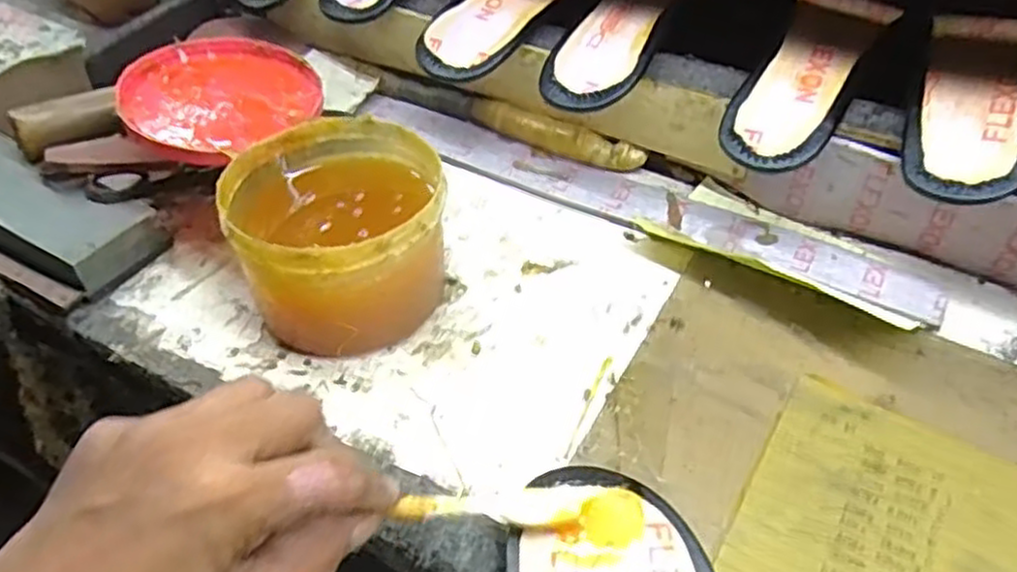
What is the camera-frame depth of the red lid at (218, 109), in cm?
47.1
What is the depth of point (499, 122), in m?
0.550
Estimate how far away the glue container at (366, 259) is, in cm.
43.1
